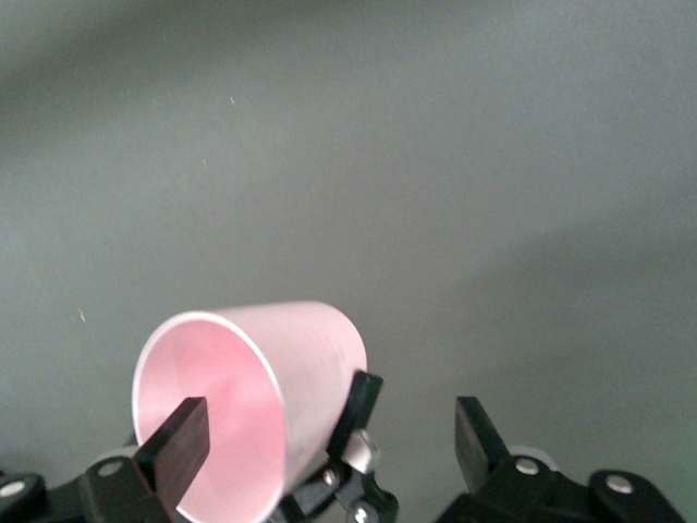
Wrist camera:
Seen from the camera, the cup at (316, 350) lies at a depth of 17.5 cm.
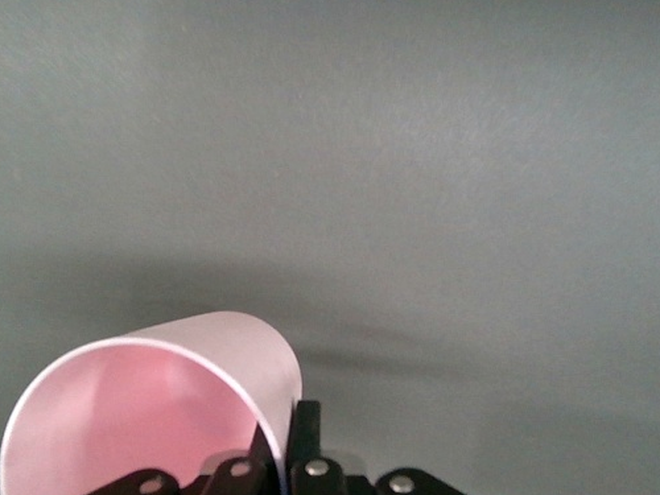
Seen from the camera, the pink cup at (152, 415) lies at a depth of 19.7 cm.
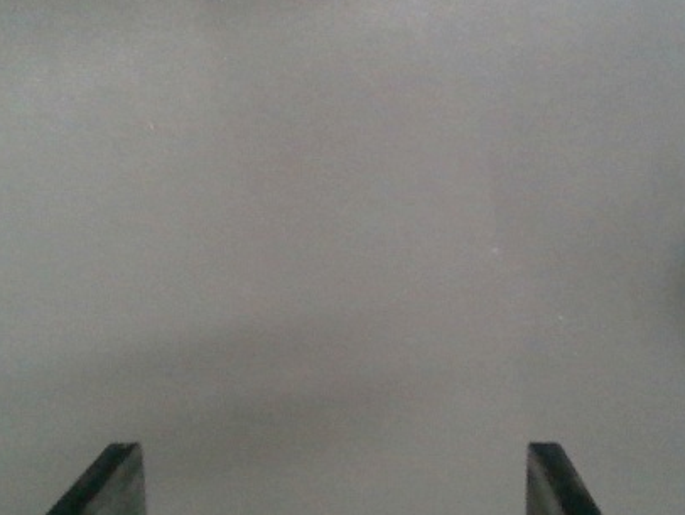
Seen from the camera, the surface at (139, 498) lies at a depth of 17.0 cm.
